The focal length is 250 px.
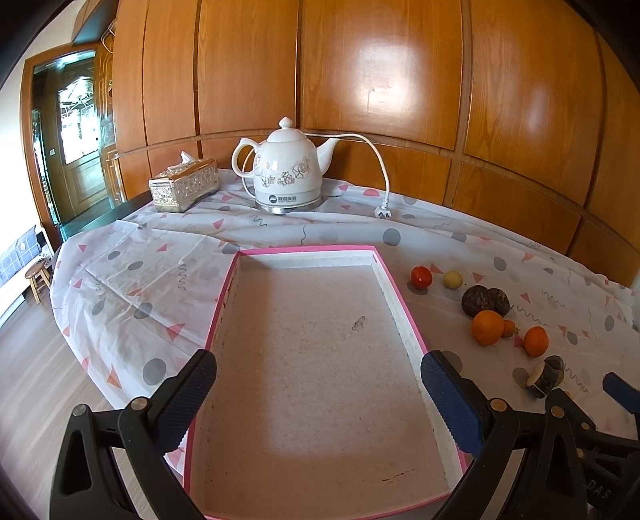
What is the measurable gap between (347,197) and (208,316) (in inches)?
16.42

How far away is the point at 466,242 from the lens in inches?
15.11

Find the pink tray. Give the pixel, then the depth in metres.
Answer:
(390, 280), 0.269 metres

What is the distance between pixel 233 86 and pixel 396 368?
29.76 inches

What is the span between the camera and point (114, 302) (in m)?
0.264

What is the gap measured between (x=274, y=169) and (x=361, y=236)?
8.38 inches

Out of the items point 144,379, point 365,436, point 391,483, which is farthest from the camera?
point 144,379

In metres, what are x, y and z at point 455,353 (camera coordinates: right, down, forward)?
(0.145, 0.078, 0.223)

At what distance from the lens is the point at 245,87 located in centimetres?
49.7

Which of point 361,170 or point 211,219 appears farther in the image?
point 361,170

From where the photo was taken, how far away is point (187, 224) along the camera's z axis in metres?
0.455

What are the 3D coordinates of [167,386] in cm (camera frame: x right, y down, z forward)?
(-5.5, 3.9, 7.2)

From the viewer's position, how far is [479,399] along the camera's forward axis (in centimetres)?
6.4

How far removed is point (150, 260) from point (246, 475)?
0.372 meters

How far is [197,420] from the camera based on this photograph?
0.472 feet

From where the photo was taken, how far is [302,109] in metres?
0.497

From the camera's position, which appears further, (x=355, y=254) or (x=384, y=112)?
(x=384, y=112)

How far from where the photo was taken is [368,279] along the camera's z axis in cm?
31.1
